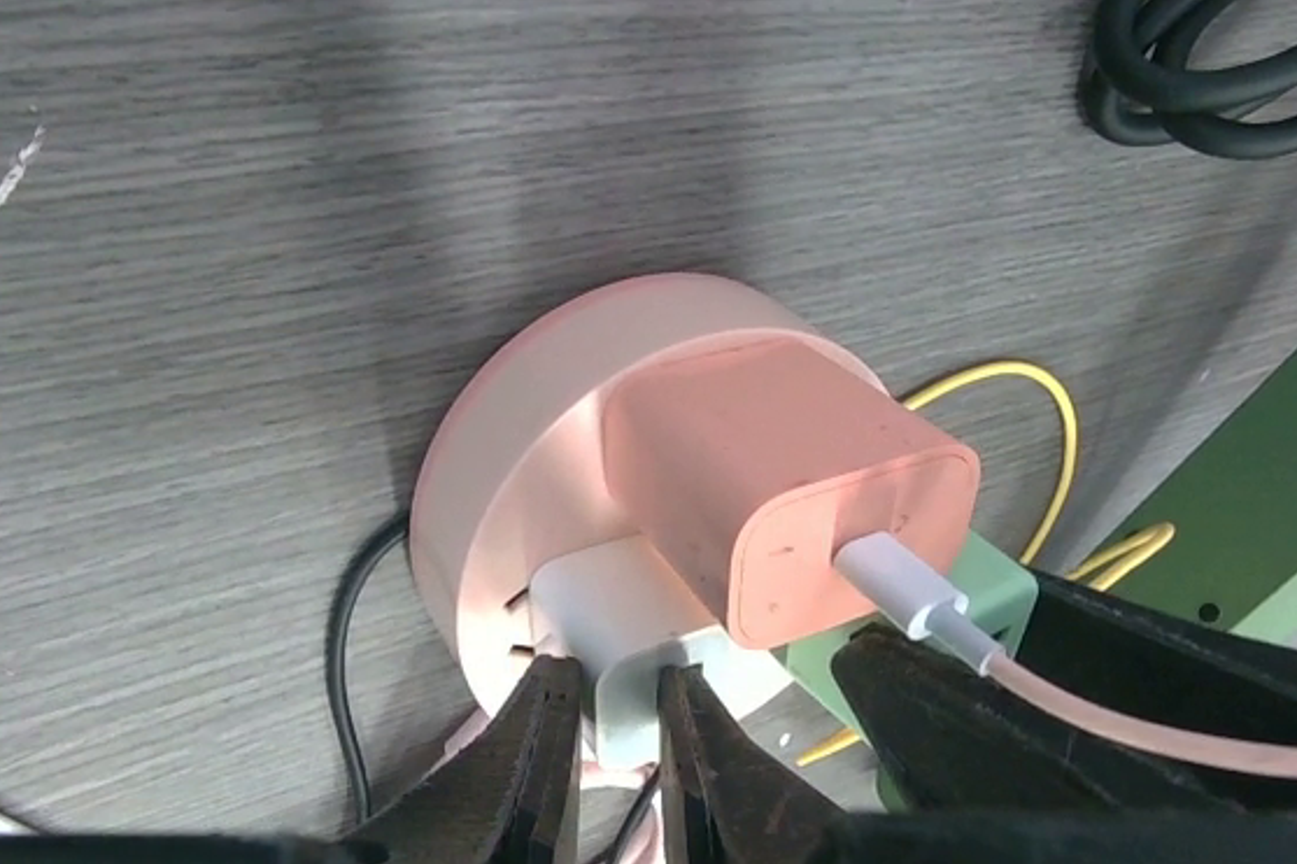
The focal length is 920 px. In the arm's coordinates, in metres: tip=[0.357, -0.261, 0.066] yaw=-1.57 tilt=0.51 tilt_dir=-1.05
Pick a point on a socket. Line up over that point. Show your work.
Socket: at (508, 441)
Where the gripper would land: (617, 673)
Offset right in the picture ≈ -0.006 m
Offset up in the picture ≈ 0.029 m
Picture right, in the arm's axes = (cos(yaw), sin(yaw)) = (cos(-1.57), sin(-1.57)) = (0.001, -1.000)
Picture up, in the arm's axes = (-sin(yaw), cos(yaw)) = (1.000, 0.001)
Move = offset right × picture right + offset up × picture up = -0.006 × (0.001, -1.000) + 0.029 × (1.000, 0.001) = (0.029, 0.006) m
Goal = tip + move = (0.357, -0.261) + (0.029, 0.006) = (0.386, -0.255) m
Distance to move = √(0.029² + 0.006²) = 0.030 m
Lined up before the move (within 0.02 m)? 0.030 ≥ 0.02, so no
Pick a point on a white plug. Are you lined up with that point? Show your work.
White plug: at (625, 608)
Where the gripper would land: (617, 673)
Offset right in the picture ≈ 0.003 m
Offset up in the picture ≈ 0.009 m
Picture right, in the arm's axes = (cos(yaw), sin(yaw)) = (cos(-1.57), sin(-1.57)) = (0.001, -1.000)
Picture up, in the arm's axes = (-sin(yaw), cos(yaw)) = (1.000, 0.001)
Move = offset right × picture right + offset up × picture up = 0.003 × (0.001, -1.000) + 0.009 × (1.000, 0.001) = (0.009, -0.003) m
Goal = tip + move = (0.357, -0.261) + (0.009, -0.003) = (0.366, -0.264) m
Distance to move = √(0.009² + (-0.003)²) = 0.009 m
Lined up (within 0.02 m)? 0.009 < 0.02, so yes
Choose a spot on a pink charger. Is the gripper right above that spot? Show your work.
Pink charger: at (788, 476)
Where the gripper would land: (617, 673)
Offset right in the picture ≈ 0.017 m
Offset up in the picture ≈ 0.041 m
Picture right, in the arm's axes = (cos(yaw), sin(yaw)) = (cos(-1.57), sin(-1.57)) = (0.001, -1.000)
Picture up, in the arm's axes = (-sin(yaw), cos(yaw)) = (1.000, 0.001)
Move = offset right × picture right + offset up × picture up = 0.017 × (0.001, -1.000) + 0.041 × (1.000, 0.001) = (0.041, -0.017) m
Goal = tip + move = (0.357, -0.261) + (0.041, -0.017) = (0.398, -0.278) m
Distance to move = √(0.041² + (-0.017)²) = 0.044 m
Lined up (within 0.02 m)? 0.044 ≥ 0.02, so no
